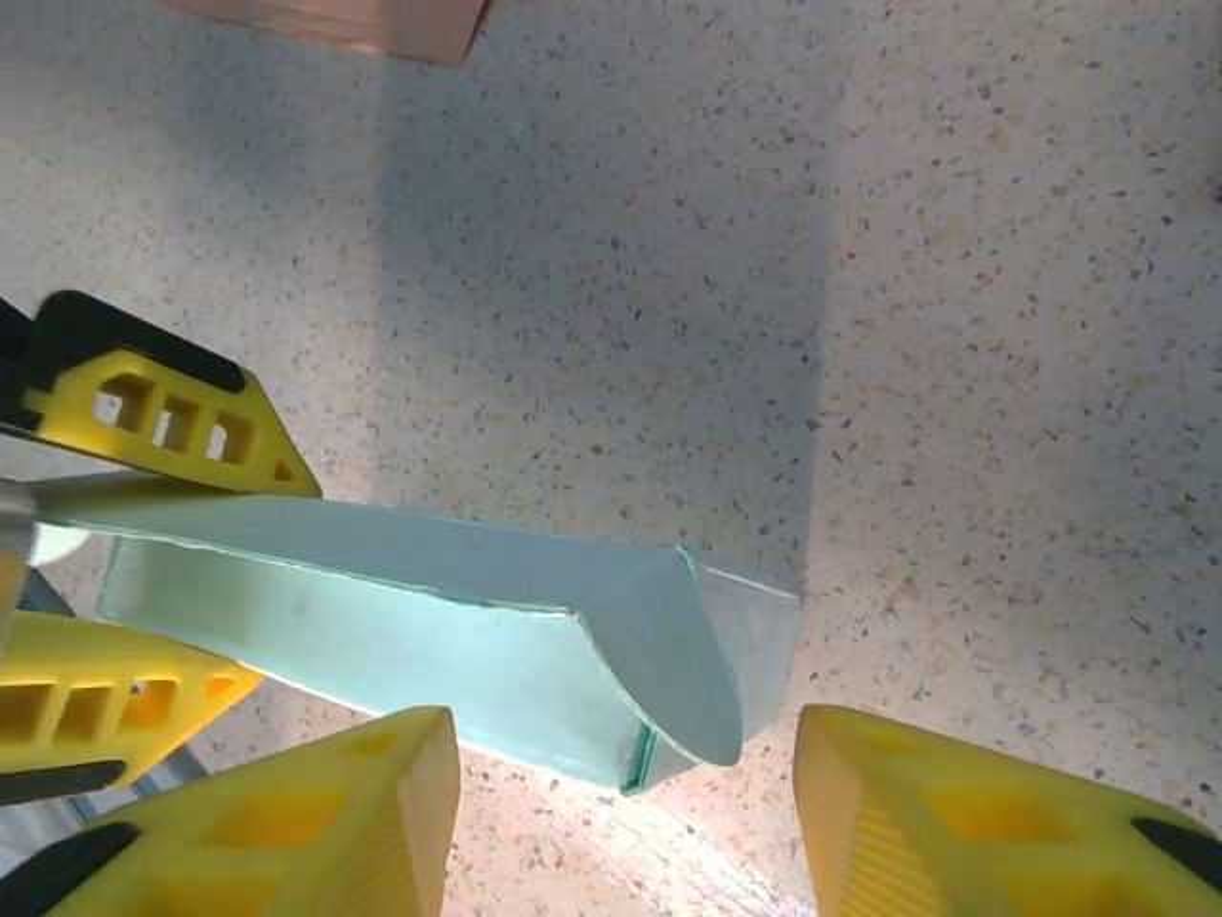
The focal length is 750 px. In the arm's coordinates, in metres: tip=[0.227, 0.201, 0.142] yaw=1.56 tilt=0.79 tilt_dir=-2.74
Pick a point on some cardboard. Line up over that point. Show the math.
Cardboard: at (537, 673)
Where the gripper would land: (696, 722)
Error right in the image ≈ -0.025 m
Error up in the image ≈ 0.008 m
Image right, in the arm's axes = (cos(yaw), sin(yaw)) = (cos(1.56), sin(1.56)) = (0.011, 1.000)
Image up, in the arm's axes = (-sin(yaw), cos(yaw)) = (-1.000, 0.011)
Move = error right × image right + error up × image up = -0.025 × (0.011, 1.000) + 0.008 × (-1.000, 0.011) = (-0.008, -0.025) m
Target = tip + move = (0.227, 0.201) + (-0.008, -0.025) = (0.219, 0.176) m
Distance to move = √((-0.008)² + (-0.025)²) = 0.026 m
Already lined up (within 0.02 m)? 0.026 ≥ 0.02, so no
